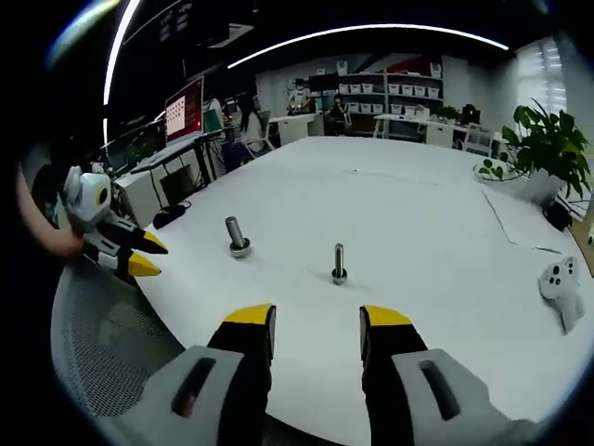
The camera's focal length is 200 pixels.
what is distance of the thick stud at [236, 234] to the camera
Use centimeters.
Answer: ~29 centimeters
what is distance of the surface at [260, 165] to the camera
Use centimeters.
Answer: ~75 centimeters
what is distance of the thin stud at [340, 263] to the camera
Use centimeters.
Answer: ~23 centimeters
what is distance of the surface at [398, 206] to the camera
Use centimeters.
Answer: ~39 centimeters
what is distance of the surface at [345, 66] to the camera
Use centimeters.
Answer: ~393 centimeters
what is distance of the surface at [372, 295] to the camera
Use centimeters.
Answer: ~23 centimeters
